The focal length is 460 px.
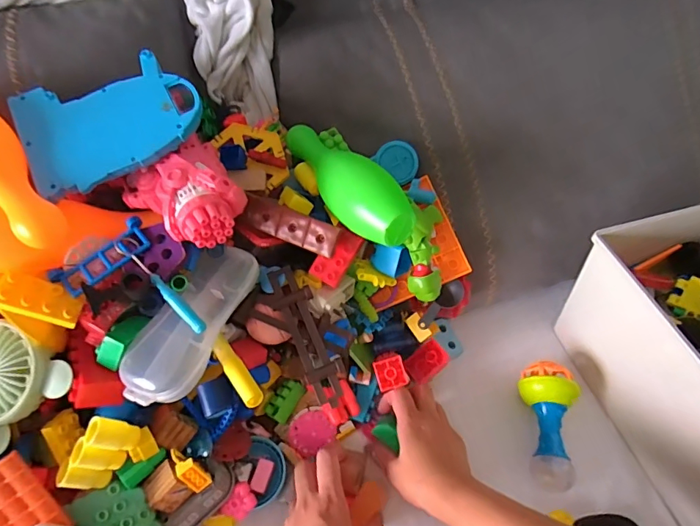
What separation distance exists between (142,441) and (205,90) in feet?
1.280

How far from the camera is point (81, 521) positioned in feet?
1.324

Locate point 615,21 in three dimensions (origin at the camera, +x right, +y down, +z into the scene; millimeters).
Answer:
(333, -302, 576)

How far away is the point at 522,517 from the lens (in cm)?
35.2

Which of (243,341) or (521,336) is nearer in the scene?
(243,341)

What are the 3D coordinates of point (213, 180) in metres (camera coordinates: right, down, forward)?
(-0.118, -0.071, 0.396)

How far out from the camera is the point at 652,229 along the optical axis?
537 millimetres

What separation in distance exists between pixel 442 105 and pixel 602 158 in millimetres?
216

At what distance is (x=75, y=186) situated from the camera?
1.260 ft

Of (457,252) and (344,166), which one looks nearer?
(344,166)

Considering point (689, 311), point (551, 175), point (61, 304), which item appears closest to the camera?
point (61, 304)

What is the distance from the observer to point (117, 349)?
399mm

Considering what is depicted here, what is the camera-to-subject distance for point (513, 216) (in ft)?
1.817

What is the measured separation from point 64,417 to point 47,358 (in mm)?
61

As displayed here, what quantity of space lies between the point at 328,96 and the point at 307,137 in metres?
0.083

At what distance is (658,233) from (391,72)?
36.9cm

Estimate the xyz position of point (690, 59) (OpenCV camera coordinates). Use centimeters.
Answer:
(44.0, -26.3, 59.4)

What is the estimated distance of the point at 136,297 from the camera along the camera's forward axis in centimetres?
39.7

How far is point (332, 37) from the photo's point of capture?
1.823 feet

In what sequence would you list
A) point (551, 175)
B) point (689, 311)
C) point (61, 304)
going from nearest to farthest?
point (61, 304), point (689, 311), point (551, 175)

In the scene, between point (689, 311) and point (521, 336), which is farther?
point (521, 336)

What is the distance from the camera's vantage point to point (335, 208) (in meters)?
0.446

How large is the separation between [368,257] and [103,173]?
27.5cm
